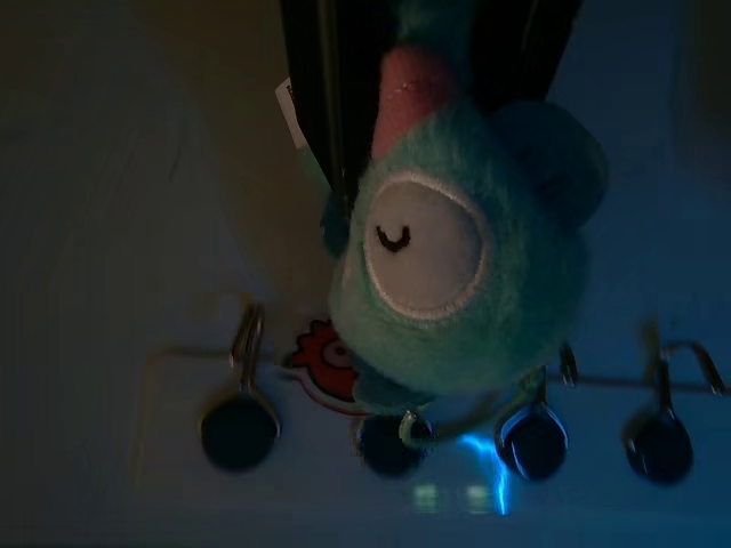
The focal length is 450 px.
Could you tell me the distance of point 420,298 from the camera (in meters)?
0.068

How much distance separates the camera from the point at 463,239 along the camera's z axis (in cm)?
6.3

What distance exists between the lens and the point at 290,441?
142mm

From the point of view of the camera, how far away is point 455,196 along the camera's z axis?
0.204 ft

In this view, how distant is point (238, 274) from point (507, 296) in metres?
0.101

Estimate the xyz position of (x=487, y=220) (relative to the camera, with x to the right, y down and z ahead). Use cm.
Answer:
(1.7, -0.8, 6.3)

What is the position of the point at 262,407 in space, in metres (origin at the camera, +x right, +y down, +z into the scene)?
(-0.033, 0.040, 0.142)

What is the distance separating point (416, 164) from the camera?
0.064 meters

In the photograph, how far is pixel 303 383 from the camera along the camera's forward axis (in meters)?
0.144

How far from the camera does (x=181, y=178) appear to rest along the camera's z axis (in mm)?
148

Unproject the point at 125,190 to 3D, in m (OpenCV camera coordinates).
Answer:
(-0.079, -0.030, 0.146)

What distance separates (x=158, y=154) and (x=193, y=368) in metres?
0.071

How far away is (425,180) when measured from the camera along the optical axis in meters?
0.063

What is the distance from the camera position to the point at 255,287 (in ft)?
0.477
